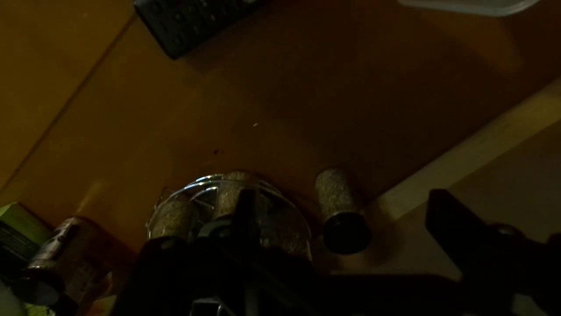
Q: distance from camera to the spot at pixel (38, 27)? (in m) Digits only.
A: 0.276
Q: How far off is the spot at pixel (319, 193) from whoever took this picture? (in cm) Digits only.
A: 34.6
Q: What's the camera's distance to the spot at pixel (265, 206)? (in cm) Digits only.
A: 33.6
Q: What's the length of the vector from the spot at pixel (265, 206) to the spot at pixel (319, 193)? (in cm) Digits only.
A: 5.9
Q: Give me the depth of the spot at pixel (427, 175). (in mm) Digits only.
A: 348
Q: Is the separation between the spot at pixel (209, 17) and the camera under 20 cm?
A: no
